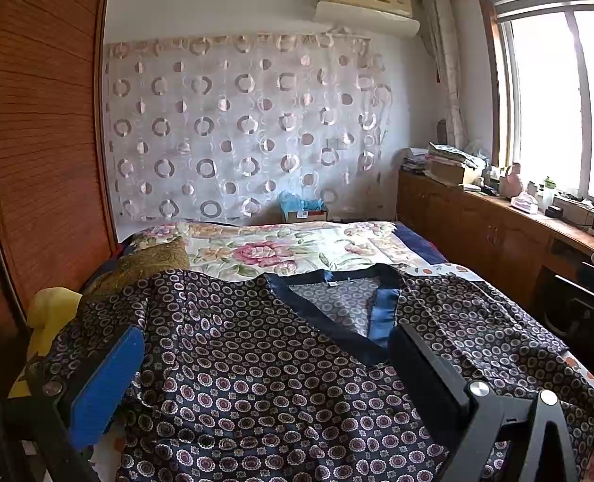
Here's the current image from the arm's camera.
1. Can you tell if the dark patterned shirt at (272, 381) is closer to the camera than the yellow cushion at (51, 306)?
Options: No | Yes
Yes
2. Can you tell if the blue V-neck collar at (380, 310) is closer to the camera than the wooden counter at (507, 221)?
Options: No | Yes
Yes
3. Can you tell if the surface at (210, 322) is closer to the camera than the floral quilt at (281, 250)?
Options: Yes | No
Yes
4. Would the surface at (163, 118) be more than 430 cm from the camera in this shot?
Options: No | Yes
No
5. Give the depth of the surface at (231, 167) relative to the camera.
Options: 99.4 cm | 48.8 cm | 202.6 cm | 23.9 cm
202.6 cm
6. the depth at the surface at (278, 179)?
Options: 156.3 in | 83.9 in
83.9 in
